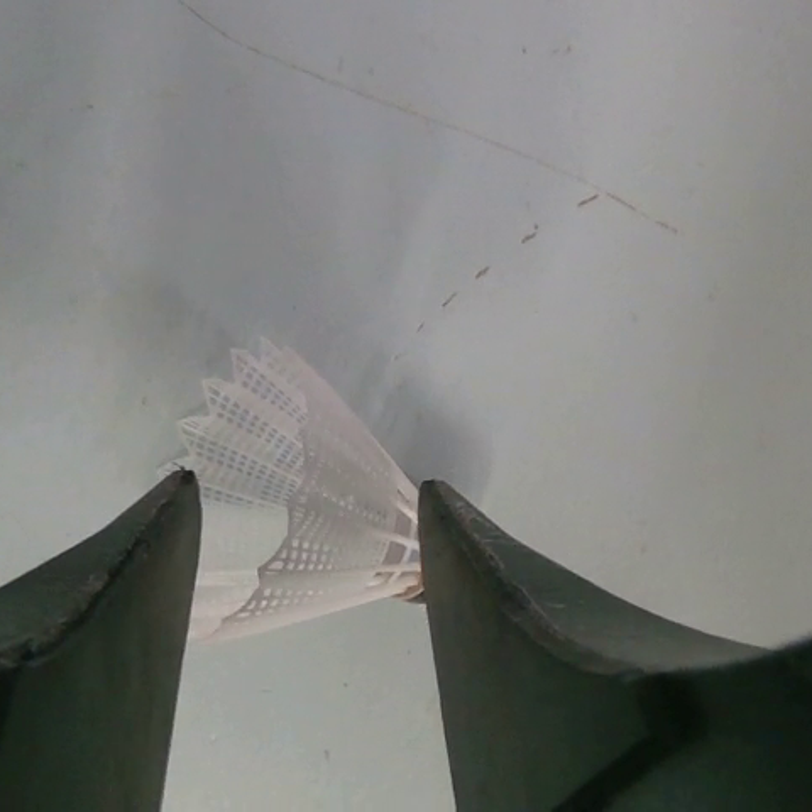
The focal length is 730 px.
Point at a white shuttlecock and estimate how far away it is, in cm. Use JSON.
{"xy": [307, 491], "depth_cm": 17.3}
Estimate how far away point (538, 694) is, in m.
0.07
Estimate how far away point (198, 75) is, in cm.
16.5
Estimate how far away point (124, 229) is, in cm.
16.7
